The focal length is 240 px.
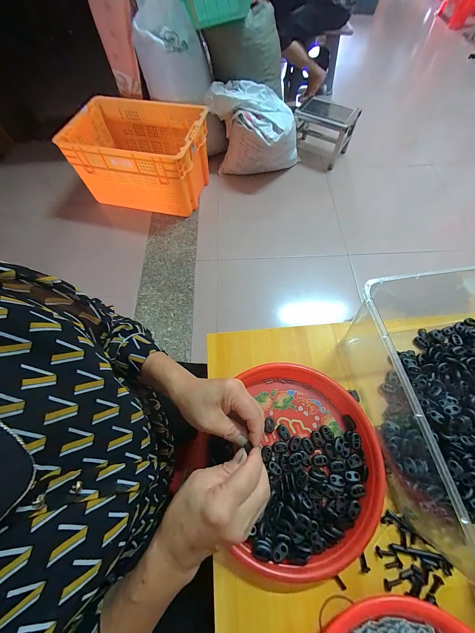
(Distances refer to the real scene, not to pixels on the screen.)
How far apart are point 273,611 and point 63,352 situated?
367 mm

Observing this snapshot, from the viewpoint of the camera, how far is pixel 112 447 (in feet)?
0.775

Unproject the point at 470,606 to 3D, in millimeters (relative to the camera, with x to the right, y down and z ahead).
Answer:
(263, 328, 268)

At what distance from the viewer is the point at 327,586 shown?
0.278 m

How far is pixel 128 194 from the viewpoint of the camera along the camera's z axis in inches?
47.75

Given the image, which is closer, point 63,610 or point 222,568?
point 63,610

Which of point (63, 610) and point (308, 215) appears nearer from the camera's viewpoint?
point (63, 610)

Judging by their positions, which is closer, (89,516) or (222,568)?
(89,516)

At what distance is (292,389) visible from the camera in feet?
1.208

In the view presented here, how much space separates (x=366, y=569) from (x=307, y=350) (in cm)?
27.0

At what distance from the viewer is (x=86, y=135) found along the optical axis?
1111 millimetres

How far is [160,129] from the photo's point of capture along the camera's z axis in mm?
1259

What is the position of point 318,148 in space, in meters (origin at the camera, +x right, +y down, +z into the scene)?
(0.484, -1.002, 1.416)

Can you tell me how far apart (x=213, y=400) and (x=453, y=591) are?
1.157 feet

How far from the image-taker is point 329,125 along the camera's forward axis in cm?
132.6

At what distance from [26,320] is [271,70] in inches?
63.83

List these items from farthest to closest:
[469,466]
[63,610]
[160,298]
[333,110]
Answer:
[333,110]
[160,298]
[469,466]
[63,610]

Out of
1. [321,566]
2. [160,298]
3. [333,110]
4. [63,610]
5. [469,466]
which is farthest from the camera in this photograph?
[333,110]

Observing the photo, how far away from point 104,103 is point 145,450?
1709 millimetres

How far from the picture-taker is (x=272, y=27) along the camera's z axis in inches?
45.31

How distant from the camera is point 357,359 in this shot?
0.387 meters

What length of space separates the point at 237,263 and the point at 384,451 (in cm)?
92.3

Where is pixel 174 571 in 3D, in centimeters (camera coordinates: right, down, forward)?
(-5.7, 22.7, 21.1)
